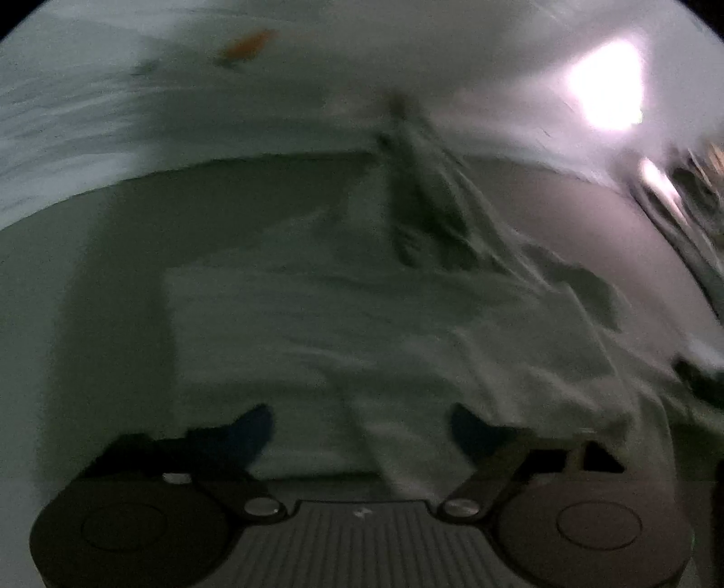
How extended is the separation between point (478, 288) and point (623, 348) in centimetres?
14.8

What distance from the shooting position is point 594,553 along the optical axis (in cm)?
3.7

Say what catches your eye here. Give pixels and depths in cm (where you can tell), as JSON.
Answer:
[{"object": "garment", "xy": [407, 339], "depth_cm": 21.2}, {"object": "table", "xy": [113, 271], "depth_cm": 25.1}, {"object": "printed sheet", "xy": [181, 90], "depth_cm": 27.7}, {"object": "glare", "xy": [606, 86]}]

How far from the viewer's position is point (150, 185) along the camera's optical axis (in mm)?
332

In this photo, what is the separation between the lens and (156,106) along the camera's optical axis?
28.3 centimetres

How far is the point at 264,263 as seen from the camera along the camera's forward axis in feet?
0.823

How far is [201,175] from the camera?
1.116 feet

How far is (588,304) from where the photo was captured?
0.797ft

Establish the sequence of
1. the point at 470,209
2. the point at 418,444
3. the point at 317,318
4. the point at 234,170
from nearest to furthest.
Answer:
the point at 418,444 → the point at 317,318 → the point at 470,209 → the point at 234,170

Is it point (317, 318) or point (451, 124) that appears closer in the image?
point (317, 318)

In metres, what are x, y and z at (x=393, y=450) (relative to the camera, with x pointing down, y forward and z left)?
(0.069, 0.172, -0.019)

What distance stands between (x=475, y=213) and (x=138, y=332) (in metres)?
0.294

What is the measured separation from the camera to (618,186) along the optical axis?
421 millimetres

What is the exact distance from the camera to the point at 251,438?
10.7 cm

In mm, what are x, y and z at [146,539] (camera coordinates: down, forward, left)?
(40, 43, 38)

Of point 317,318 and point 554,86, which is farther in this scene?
point 554,86

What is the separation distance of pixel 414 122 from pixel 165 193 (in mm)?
291

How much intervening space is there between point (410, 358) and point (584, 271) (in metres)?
0.193
